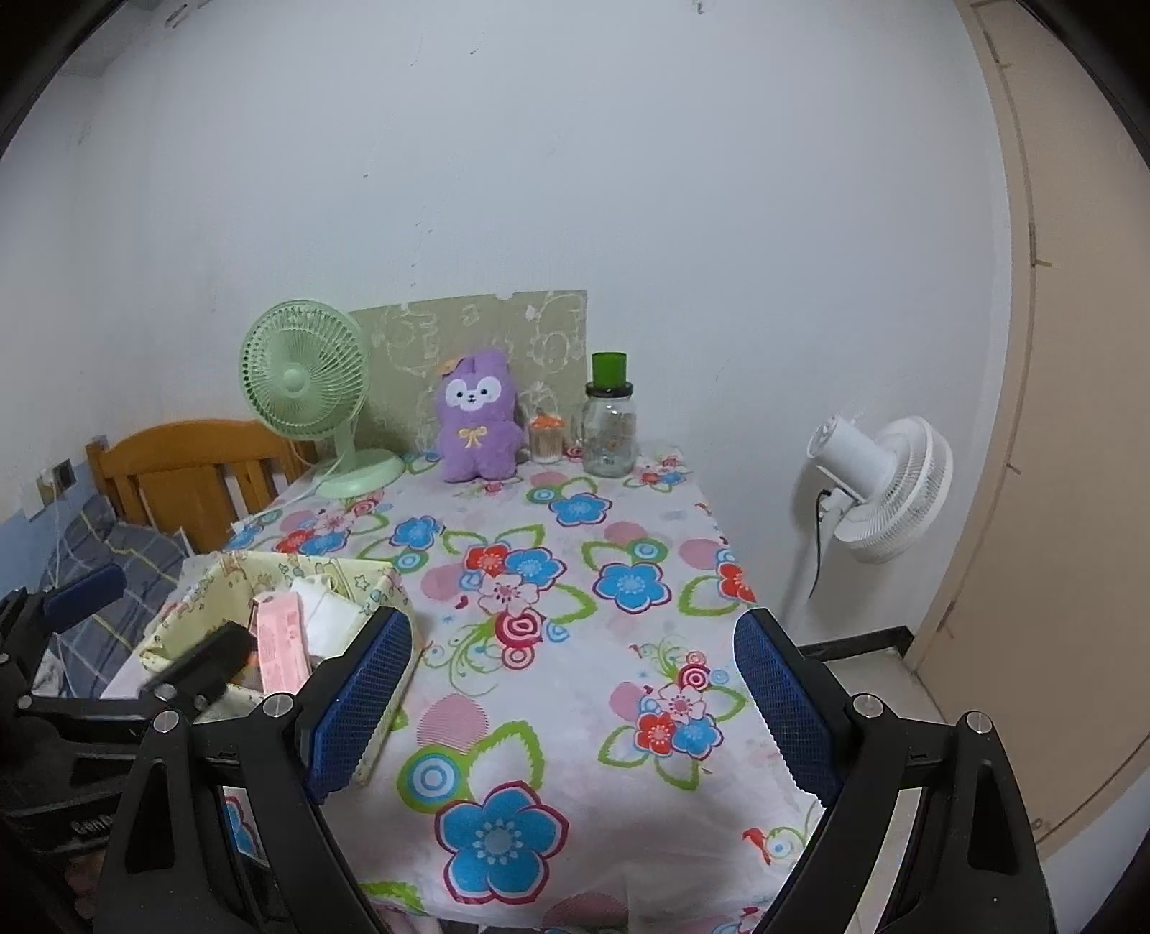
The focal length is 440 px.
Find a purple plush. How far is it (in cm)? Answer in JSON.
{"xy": [476, 442], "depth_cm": 66.6}
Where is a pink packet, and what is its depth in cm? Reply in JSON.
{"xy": [281, 646], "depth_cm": 25.4}
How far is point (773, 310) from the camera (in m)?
0.697
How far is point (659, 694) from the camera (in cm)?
32.4
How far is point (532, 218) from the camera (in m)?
0.636
